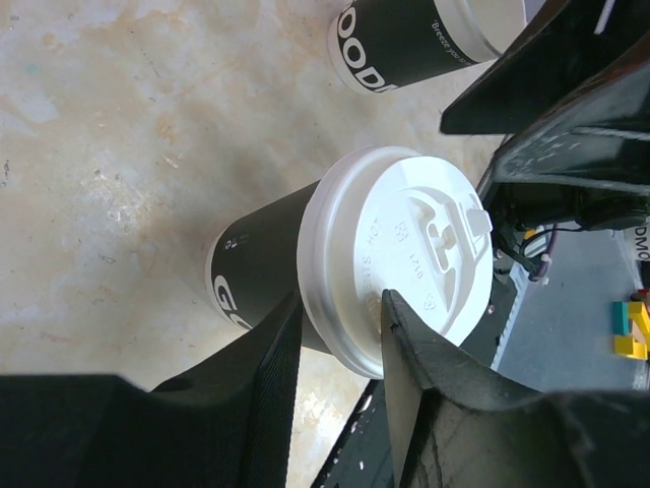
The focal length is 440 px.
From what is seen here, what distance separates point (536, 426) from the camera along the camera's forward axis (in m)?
0.036

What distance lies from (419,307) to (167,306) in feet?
0.417

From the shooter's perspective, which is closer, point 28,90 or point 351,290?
point 351,290

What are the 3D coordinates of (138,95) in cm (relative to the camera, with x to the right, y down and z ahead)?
(-9.2, -7.4, 22.0)

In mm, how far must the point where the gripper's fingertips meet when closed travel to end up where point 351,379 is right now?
166

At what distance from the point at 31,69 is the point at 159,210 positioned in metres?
0.079

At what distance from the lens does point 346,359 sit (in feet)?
0.478

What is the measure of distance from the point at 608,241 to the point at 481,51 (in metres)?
0.592

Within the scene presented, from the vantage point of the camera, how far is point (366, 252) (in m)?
0.144

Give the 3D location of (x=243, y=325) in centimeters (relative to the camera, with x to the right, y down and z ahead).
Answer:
(-4.2, 4.2, 22.6)

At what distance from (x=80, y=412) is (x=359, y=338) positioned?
116 millimetres

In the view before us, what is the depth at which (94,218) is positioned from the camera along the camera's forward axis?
202 millimetres

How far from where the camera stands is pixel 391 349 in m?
0.109

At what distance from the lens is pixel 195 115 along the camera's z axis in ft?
0.787

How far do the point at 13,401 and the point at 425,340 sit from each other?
80 mm

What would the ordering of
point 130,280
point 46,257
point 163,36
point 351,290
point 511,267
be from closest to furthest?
point 351,290 < point 46,257 < point 130,280 < point 163,36 < point 511,267

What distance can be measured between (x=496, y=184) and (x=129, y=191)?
35.3 centimetres

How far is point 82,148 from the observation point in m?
0.201

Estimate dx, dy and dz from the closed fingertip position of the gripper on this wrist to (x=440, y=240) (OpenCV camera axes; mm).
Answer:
(40, -21, 22)

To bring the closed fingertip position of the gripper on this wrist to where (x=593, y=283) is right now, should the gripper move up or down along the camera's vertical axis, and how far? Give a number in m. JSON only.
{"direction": "down", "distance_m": 0.038}

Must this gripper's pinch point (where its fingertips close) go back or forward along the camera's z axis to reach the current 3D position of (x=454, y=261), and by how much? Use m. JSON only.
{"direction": "forward", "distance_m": 0.027}

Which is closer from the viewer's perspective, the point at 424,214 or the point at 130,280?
the point at 424,214

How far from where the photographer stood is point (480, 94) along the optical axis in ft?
0.698

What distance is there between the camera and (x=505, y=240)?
1.448 ft

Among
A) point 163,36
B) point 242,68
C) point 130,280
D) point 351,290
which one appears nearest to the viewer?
point 351,290

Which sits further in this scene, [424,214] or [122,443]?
[424,214]

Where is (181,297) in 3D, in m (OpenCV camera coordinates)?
(-0.073, 0.027, 0.225)
